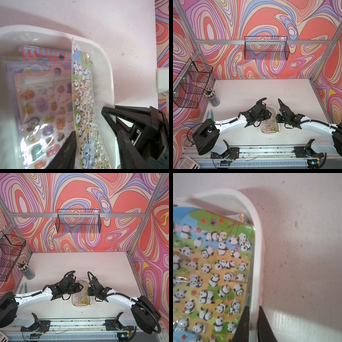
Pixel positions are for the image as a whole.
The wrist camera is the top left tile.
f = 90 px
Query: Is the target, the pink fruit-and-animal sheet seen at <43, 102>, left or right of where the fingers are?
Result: left
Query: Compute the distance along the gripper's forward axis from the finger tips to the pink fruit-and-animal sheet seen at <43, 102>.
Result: approx. 1.3 in
